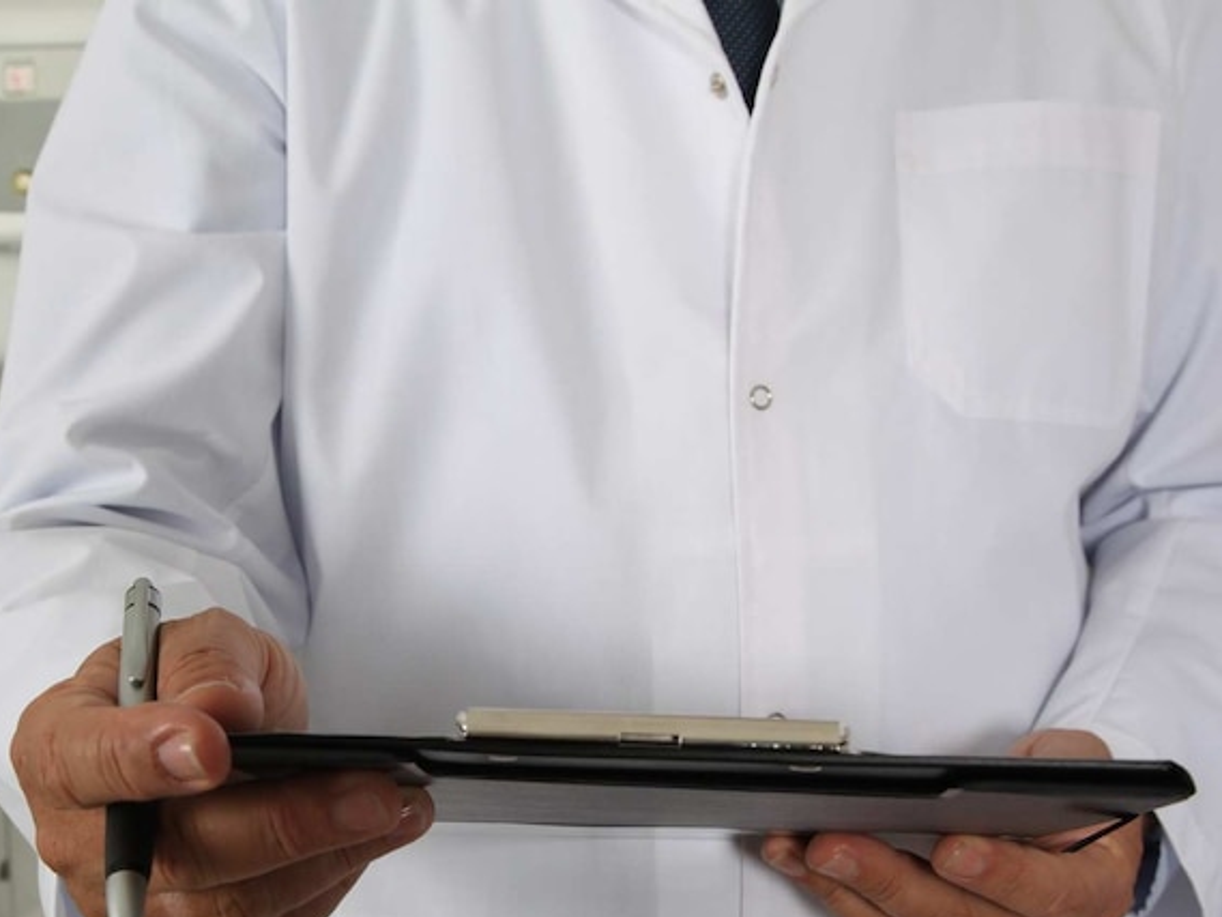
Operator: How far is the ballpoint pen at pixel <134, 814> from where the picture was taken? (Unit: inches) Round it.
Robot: 33
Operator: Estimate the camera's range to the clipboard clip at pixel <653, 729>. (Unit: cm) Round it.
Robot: 87
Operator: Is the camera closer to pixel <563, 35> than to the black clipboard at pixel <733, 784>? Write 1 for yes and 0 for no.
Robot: 0
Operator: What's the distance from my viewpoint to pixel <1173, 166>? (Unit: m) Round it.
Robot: 1.19
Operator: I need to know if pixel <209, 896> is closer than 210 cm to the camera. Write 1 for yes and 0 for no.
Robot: 1
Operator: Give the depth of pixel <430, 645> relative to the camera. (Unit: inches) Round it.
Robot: 45
